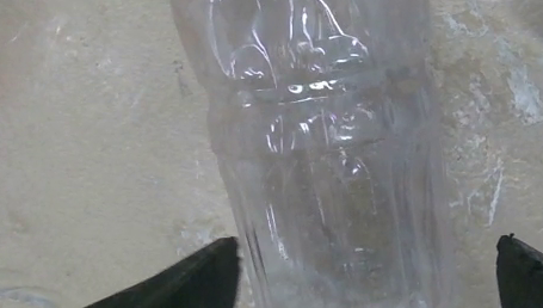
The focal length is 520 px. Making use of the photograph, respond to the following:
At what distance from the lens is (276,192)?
0.503ft

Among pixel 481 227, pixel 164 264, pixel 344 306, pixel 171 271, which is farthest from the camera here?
pixel 164 264

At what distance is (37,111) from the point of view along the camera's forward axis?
196 millimetres

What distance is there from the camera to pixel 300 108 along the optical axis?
14.1cm

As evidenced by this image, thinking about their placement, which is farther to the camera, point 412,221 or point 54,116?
point 54,116

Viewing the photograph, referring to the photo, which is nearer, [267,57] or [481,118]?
[267,57]

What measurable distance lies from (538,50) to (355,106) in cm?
7.7

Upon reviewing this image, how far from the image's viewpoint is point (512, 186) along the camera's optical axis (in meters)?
0.179

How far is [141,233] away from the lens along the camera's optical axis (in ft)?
0.666

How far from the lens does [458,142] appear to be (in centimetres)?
17.8

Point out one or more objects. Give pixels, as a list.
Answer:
- small clear bottle [333, 143]

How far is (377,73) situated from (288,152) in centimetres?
3.3

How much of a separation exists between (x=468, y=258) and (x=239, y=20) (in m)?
0.121

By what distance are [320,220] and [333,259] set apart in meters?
0.014

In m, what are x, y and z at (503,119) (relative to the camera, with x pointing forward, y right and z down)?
(0.173, 0.082, -0.012)

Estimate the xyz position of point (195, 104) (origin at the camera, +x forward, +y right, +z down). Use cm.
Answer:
(18.7, -2.5, -1.7)

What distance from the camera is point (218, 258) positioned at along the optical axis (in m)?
0.130

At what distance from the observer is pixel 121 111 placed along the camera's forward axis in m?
0.192
